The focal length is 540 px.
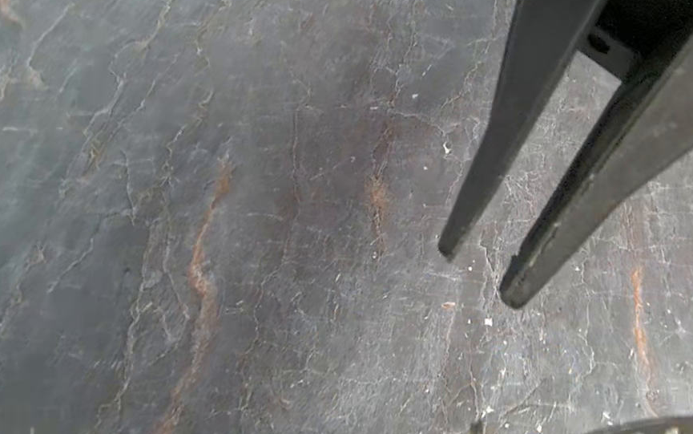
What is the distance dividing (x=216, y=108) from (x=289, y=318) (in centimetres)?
15.4

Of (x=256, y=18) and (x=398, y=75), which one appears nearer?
(x=398, y=75)

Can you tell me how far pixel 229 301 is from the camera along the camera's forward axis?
1.110 feet

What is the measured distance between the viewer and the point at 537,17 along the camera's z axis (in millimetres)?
105

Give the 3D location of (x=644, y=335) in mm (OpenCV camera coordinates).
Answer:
(170, 65, 283)

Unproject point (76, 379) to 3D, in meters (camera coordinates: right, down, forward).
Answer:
(-0.137, 0.079, 0.335)

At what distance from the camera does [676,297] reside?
0.288m

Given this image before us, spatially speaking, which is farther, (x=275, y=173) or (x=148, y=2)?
(x=148, y=2)

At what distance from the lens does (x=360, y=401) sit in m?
0.301

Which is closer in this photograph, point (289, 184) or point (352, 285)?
point (352, 285)

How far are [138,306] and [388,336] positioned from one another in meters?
0.144

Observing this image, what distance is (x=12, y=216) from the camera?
0.386 metres

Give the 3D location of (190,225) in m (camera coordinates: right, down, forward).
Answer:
(-0.091, 0.003, 0.364)

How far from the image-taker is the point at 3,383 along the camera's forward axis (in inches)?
13.45

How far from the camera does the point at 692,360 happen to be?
10.74 inches

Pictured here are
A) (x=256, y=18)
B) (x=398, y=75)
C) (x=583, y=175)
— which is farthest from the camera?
(x=256, y=18)

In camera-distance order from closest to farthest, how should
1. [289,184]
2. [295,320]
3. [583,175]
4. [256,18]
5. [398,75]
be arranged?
[583,175], [295,320], [289,184], [398,75], [256,18]

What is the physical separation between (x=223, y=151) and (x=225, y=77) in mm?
59

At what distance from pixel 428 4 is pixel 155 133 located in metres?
0.214

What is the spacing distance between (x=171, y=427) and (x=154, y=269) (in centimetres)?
8.6

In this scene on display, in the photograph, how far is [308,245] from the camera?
1.130 ft

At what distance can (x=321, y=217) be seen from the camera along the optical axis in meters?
0.350

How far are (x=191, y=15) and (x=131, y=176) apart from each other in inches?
5.19
